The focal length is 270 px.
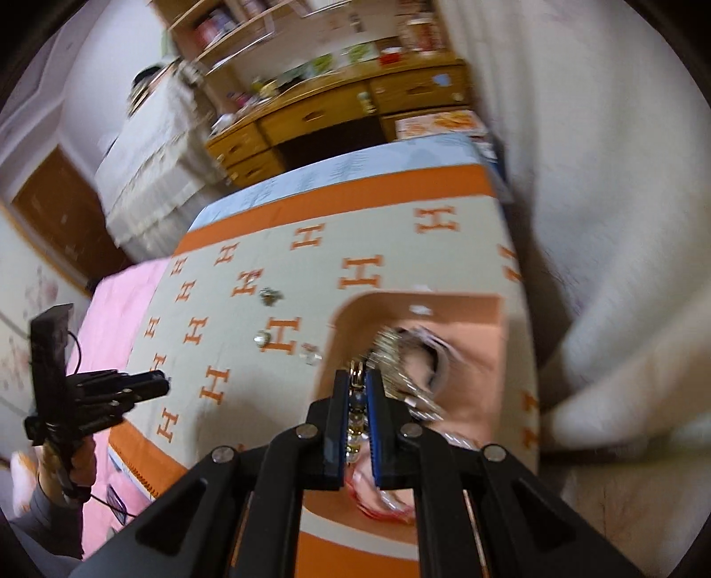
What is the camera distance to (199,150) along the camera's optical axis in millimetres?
1070

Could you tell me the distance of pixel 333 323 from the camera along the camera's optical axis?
0.698 ft

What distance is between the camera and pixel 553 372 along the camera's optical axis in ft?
0.83

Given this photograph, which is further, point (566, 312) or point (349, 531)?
point (566, 312)

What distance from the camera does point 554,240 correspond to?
0.29 meters

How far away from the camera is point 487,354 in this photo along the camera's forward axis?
0.20m

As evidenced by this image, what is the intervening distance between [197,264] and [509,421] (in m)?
0.54

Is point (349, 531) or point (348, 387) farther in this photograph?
point (349, 531)

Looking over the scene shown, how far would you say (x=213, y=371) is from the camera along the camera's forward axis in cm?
30.2

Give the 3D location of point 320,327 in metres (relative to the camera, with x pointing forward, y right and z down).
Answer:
(0.277, -0.036, 0.022)

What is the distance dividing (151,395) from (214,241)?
1.205ft

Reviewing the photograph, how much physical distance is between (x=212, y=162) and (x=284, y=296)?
1.31 m

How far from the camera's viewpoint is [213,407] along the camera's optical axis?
0.898 feet

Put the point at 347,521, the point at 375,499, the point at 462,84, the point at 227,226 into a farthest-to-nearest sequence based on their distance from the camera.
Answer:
the point at 462,84, the point at 227,226, the point at 375,499, the point at 347,521

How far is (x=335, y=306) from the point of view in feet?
0.93

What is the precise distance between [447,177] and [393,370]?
0.926ft

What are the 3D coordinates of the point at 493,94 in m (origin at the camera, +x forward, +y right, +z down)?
(0.522, 0.389, -0.604)

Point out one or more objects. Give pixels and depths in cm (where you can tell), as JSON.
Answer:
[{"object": "gold clasp", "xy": [357, 407]}, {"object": "pink jewelry box", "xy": [445, 305], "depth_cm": 20.3}]
